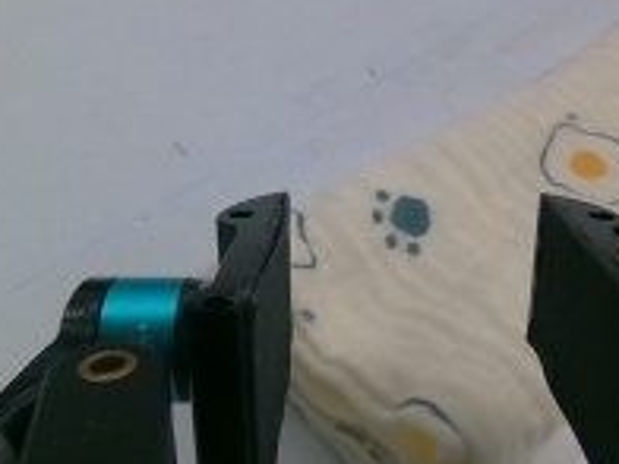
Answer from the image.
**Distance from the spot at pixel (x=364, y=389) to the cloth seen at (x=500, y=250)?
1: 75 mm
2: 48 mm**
2

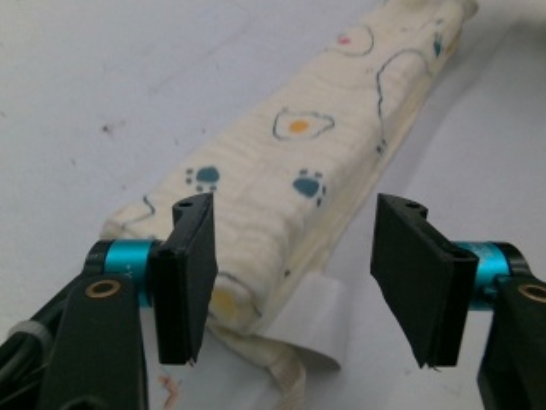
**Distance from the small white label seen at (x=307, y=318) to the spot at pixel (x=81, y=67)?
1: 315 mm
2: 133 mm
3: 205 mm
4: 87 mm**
3

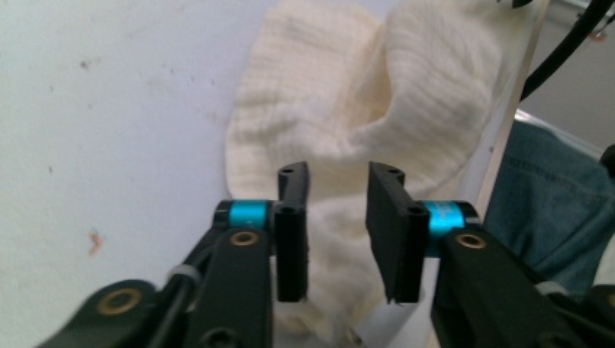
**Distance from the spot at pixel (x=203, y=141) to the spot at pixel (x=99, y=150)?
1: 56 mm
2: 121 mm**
1

